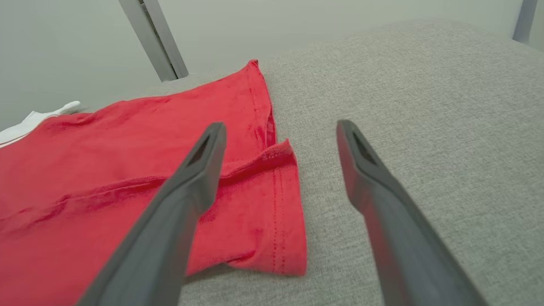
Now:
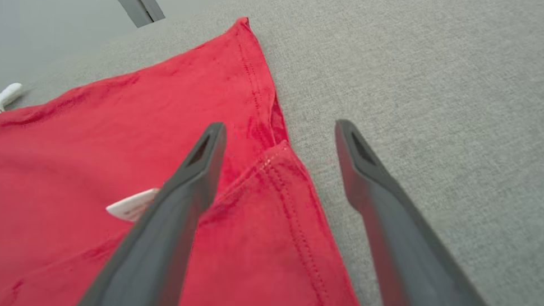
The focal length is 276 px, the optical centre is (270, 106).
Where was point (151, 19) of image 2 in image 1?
[175, 75]
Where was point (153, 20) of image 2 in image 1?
[178, 76]
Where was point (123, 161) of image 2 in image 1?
hidden
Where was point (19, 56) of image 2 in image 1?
[43, 96]
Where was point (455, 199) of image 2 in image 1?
[485, 289]
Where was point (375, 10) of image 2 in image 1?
[393, 87]
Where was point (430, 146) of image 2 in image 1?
[456, 229]
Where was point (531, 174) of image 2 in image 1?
out of view
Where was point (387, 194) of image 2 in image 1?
on the gripper
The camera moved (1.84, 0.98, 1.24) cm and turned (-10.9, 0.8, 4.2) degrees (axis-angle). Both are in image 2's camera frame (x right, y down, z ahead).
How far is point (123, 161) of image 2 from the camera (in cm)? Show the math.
In image 1: hidden, so can't triangulate
Depth ≈ 19.3 cm
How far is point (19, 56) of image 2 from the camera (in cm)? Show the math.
In image 1: (43, 96)
Lens distortion: too large to triangulate
Depth ≈ 65.9 cm
